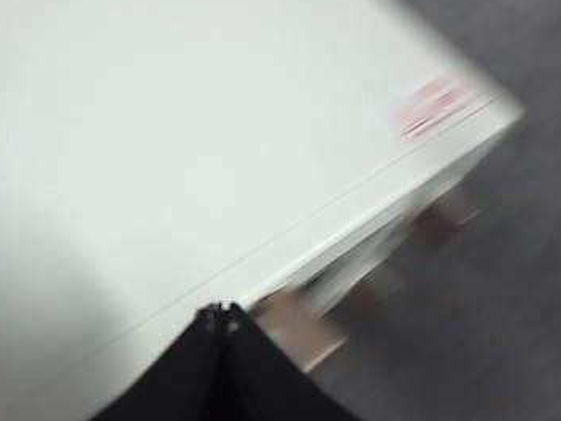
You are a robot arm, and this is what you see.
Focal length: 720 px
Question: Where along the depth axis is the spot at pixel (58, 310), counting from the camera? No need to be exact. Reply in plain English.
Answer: The spot at pixel (58, 310) sits about 0.20 m away.

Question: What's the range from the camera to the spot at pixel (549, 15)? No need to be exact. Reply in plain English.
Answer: 0.78 m from the camera.

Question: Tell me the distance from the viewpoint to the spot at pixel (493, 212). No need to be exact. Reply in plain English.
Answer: 0.59 m from the camera.

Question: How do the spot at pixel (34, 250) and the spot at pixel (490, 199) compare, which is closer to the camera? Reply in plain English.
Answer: The spot at pixel (34, 250) is the nearer one.

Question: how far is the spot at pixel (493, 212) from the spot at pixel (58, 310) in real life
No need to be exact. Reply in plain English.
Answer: I get 0.45 m.

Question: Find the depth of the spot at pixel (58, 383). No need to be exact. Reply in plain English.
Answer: Close to 0.19 m.

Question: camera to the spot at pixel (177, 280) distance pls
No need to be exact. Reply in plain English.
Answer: Around 0.22 m.

